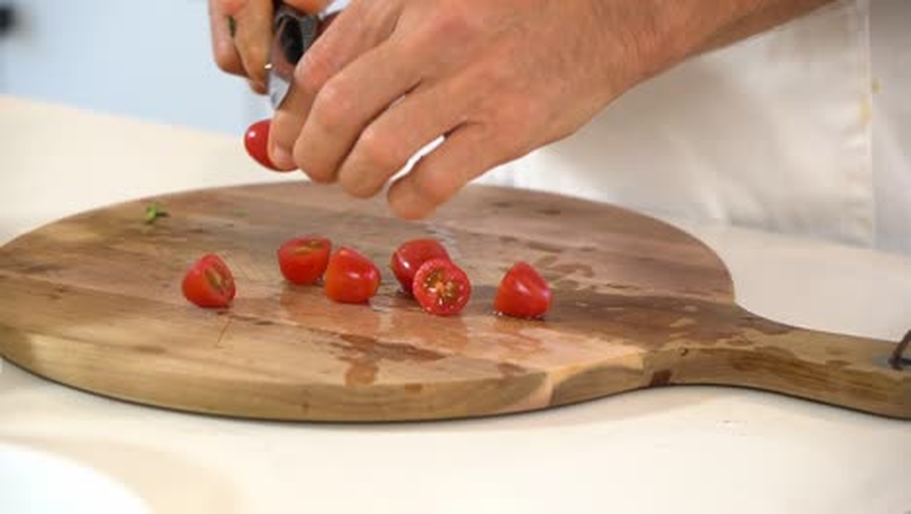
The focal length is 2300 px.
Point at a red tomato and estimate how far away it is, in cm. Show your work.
Location: (415, 259)
Edge pixels: (396, 275), (438, 242)
Apparent size = sqrt((438 - 396)^2 + (275 - 242)^2) = 53 px
True size ≈ 2.4 cm
Depth = focal length * true size / apparent size = 2300 * 2.4 / 53 = 104.2 cm
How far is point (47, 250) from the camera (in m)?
1.051
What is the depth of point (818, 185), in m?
1.175
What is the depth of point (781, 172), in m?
1.180
